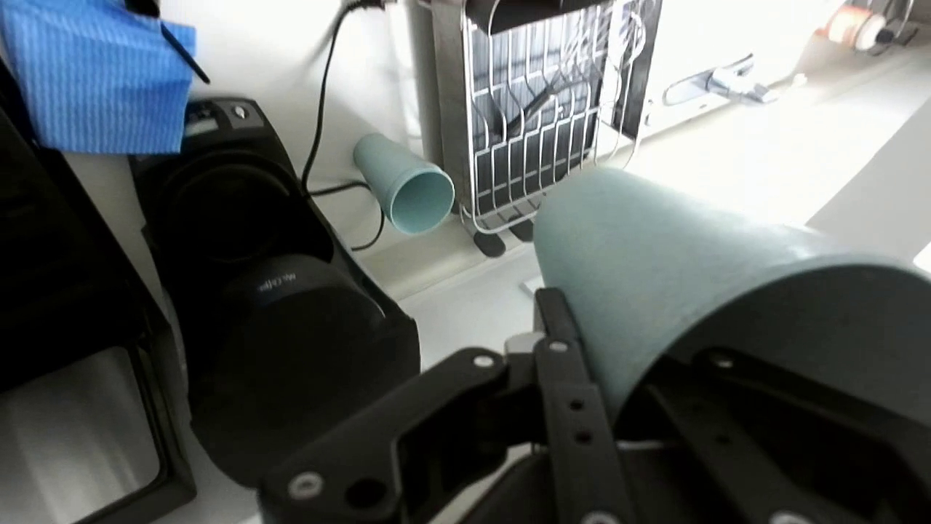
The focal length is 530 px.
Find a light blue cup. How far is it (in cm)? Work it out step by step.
Position in the image: (412, 186)
Endpoints: (375, 196), (431, 163)
Size in pixels = √((431 − 375)² + (196 − 163)²) = 65 px
Real size ≈ 8.0 cm
Distance from the camera = focal length × real size ÷ size in pixels = 530 × 8.0 ÷ 65 = 65.2 cm
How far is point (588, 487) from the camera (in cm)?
7.5
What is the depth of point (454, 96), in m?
0.665
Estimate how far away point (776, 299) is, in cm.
16.2
